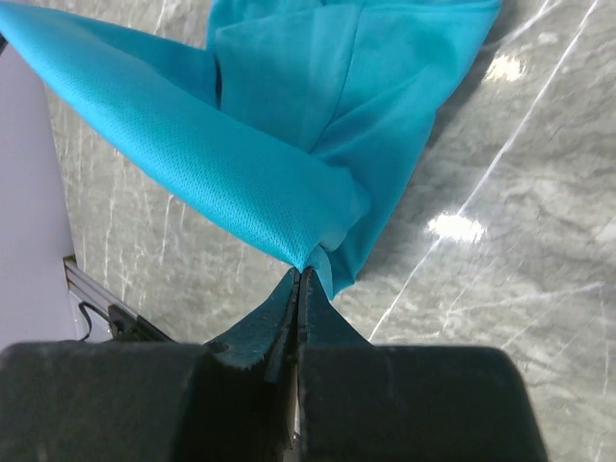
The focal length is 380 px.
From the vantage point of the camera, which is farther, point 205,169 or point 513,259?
point 513,259

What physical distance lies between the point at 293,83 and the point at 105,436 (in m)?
0.29

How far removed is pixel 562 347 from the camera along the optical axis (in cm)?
22.5

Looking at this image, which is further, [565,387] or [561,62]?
[565,387]

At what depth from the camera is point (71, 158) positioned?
607 mm

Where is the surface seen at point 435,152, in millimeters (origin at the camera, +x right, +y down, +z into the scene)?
(77, -49, 243)

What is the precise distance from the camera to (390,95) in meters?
0.25

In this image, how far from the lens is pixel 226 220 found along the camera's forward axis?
15.6cm

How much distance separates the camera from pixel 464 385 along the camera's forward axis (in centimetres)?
3.1

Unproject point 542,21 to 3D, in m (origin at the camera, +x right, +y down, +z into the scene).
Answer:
(0.116, -0.107, 0.192)

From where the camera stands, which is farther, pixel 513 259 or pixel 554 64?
pixel 513 259

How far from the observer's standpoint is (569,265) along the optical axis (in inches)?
8.36

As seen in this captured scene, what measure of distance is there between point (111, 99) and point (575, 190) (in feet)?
0.78

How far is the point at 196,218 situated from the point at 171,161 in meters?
0.28

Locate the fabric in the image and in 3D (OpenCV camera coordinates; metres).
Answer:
(269, 154), at (-0.022, -0.036, 0.185)

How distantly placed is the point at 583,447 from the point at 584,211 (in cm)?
14.9

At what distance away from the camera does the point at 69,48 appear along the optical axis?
175 mm

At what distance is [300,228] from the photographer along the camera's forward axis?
15.3 cm
